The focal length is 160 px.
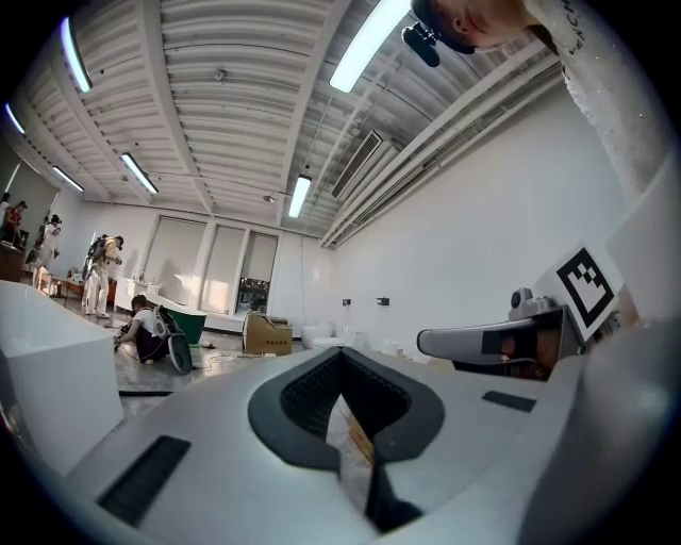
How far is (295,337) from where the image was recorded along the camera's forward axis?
12.208ft

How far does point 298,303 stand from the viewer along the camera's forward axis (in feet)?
12.85

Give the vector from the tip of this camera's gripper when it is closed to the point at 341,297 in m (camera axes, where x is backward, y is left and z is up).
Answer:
(-3.398, -0.036, -0.562)

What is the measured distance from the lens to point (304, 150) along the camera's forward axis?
193.2 cm

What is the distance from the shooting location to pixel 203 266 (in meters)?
3.23

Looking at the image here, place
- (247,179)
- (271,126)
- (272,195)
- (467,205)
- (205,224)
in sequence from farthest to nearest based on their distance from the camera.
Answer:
(205,224), (272,195), (247,179), (271,126), (467,205)

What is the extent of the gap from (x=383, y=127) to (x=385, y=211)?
1.29 metres

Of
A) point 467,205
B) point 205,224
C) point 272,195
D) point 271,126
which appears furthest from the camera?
point 205,224

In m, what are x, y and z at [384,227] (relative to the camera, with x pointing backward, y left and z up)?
(-2.513, -0.742, 0.692)

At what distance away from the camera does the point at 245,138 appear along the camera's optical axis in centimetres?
166.8

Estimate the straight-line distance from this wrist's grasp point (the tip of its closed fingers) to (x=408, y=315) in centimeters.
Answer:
193.3

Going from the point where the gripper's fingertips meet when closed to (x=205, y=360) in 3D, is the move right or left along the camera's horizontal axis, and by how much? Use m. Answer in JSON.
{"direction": "left", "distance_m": 1.799}

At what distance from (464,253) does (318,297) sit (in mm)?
3429

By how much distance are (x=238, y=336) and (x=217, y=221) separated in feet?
9.59

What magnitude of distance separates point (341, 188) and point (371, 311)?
1.98 m

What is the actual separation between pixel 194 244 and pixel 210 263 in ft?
2.23

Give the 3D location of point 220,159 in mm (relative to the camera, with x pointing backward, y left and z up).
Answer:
(-1949, 1919, 1800)

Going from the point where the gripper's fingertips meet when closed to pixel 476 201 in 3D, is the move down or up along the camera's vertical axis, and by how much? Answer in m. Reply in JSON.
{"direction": "up", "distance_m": 0.702}

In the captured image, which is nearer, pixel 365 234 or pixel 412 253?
pixel 412 253

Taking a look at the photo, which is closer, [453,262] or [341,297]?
[453,262]

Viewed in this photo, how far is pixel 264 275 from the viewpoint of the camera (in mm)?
3895

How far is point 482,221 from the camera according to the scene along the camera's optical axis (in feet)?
3.70

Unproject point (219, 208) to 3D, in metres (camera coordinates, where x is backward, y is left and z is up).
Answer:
(-3.353, 2.997, 1.552)

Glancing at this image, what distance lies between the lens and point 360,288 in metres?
2.86

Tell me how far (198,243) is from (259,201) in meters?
1.98

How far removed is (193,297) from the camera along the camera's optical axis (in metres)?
2.99

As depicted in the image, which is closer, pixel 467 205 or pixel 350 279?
pixel 467 205
